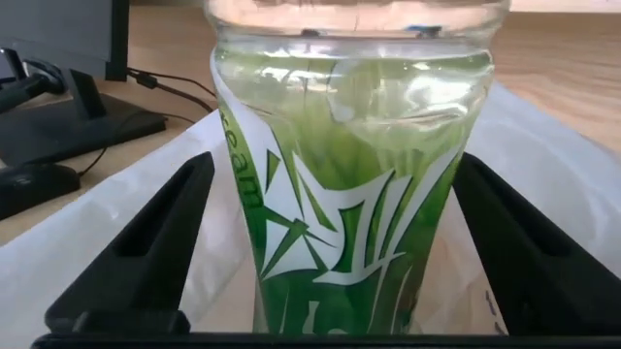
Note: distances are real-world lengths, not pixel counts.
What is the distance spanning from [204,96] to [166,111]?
61mm

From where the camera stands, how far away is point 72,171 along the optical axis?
273 mm

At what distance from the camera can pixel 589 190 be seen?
25.9cm

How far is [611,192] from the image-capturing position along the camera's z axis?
0.829 ft

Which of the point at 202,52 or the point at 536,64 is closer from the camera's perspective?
the point at 536,64

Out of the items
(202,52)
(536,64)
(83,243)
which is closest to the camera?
(83,243)

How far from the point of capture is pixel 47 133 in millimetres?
349

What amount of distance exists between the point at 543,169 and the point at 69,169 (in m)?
0.422

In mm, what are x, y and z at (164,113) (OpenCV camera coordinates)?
(-183, -80, 399)

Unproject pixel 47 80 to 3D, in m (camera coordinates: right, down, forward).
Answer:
(-0.447, -0.164, 0.535)

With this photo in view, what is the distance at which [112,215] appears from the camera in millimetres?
224

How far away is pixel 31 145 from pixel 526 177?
48.9 cm

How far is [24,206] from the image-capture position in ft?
0.774

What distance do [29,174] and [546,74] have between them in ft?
1.416

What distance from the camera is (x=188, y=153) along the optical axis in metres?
0.301

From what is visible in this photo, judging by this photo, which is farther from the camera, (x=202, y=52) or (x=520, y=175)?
(x=202, y=52)

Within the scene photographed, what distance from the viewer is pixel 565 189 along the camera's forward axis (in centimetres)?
26.8

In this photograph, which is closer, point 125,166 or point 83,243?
point 83,243

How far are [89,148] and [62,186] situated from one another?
83 millimetres

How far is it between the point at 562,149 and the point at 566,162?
0.013 metres

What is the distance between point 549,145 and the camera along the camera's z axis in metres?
0.290

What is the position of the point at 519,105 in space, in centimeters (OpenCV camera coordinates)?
(19.9, -6.7, 29.4)

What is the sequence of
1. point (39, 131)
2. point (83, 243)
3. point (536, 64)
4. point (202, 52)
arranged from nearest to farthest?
point (83, 243) < point (536, 64) < point (39, 131) < point (202, 52)
